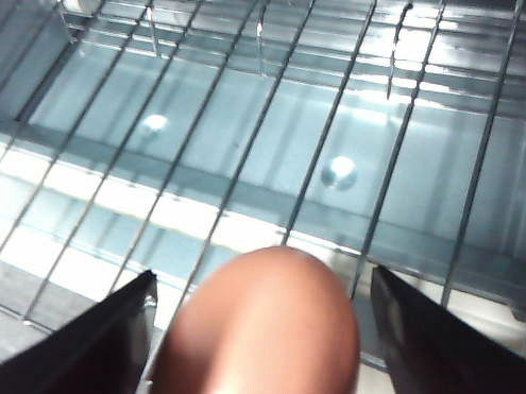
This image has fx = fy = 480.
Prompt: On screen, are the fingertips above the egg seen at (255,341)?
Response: yes

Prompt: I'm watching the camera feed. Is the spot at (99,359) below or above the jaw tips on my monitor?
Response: below

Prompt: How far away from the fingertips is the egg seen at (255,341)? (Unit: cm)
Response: 2.9

